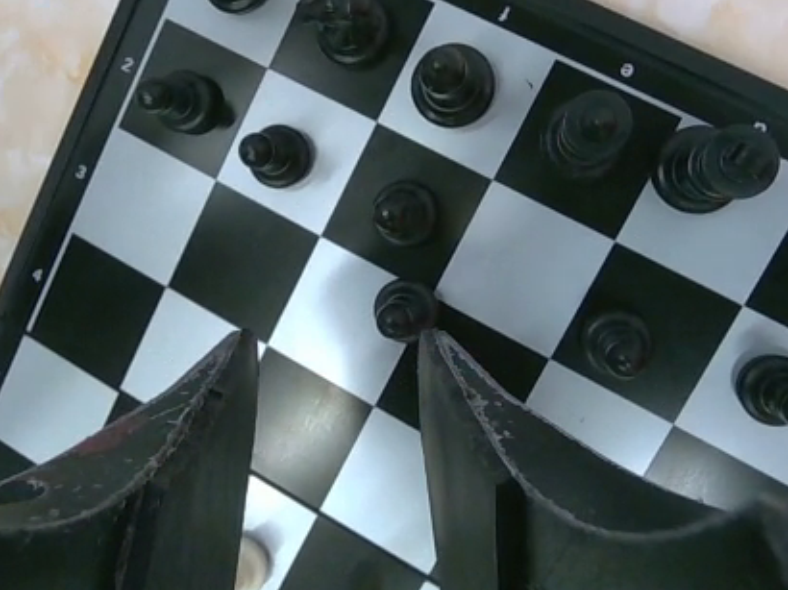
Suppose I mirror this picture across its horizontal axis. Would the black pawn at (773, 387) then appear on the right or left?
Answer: right
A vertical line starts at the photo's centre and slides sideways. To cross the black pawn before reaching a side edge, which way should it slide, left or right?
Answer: right
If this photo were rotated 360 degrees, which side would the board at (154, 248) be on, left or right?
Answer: left
